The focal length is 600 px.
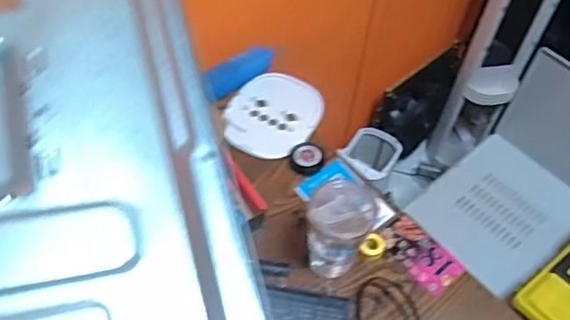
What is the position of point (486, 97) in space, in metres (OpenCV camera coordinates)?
(0.555, -0.173, 1.657)

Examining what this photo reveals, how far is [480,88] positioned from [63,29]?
1.434 meters

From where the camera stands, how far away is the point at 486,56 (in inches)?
61.72

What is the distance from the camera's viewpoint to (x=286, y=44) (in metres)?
1.304

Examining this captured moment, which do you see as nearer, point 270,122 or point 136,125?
point 136,125

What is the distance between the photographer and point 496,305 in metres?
0.819

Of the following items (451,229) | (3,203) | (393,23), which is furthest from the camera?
(393,23)

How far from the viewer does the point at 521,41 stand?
154.8 cm

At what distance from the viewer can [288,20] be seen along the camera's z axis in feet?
4.169

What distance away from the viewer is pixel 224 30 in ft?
3.986

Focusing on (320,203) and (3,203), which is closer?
(3,203)

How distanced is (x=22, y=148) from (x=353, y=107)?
1.275 m

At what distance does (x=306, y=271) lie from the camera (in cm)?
82.9

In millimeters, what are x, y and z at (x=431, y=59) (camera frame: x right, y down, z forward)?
(398, -272, 1631)

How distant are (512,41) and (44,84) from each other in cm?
142.1

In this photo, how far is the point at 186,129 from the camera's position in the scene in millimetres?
365

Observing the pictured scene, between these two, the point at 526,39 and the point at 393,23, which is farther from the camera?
the point at 526,39

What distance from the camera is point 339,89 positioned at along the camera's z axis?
1.459m

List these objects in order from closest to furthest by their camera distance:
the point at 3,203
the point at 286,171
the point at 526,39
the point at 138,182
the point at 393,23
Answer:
the point at 3,203 → the point at 138,182 → the point at 286,171 → the point at 393,23 → the point at 526,39

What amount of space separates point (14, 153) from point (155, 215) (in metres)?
0.087

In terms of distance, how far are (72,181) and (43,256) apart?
0.149ft

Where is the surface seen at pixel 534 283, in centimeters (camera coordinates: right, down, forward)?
(42.9, 21.3, 103.1)

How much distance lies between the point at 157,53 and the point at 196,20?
31.97 inches
